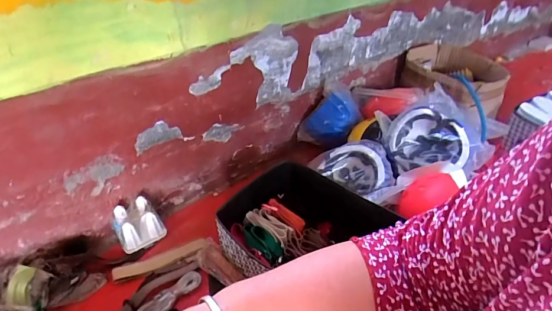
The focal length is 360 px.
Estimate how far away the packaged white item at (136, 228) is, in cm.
103.5
